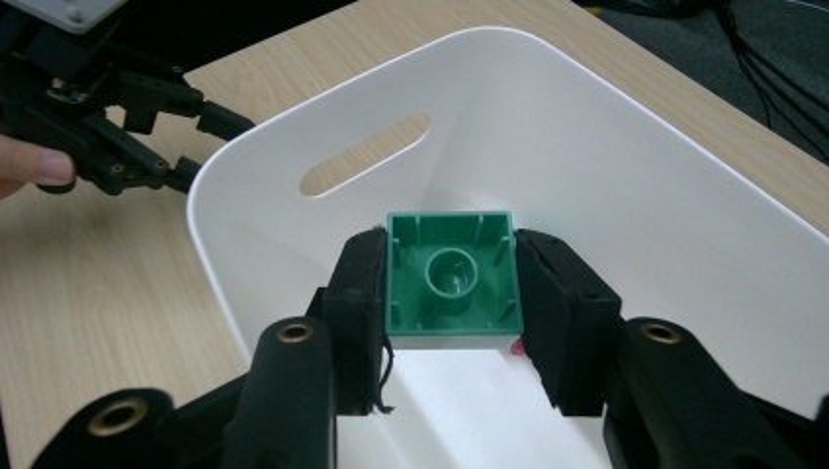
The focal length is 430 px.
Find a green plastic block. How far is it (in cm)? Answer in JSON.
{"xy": [452, 305], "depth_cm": 9.6}
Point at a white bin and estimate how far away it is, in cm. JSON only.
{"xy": [542, 147], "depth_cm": 24.0}
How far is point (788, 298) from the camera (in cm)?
16.9
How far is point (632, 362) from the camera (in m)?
0.07
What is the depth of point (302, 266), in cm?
26.3
